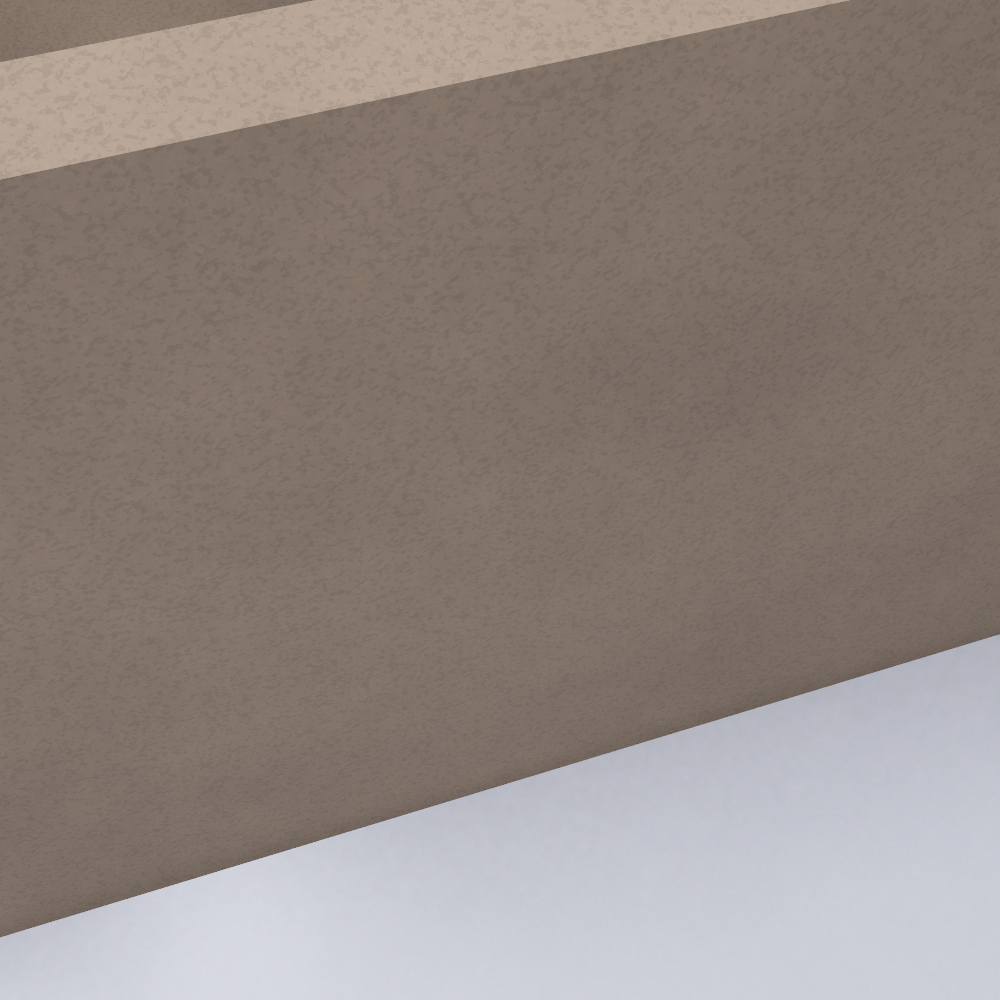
Measured from the camera, the point at (89,17) is 38.6 centimeters away.
Measured from the camera, the point at (902,614) is 28.6 centimeters away.
Measured from the camera, the point at (210,244) is 15.1 centimeters away.
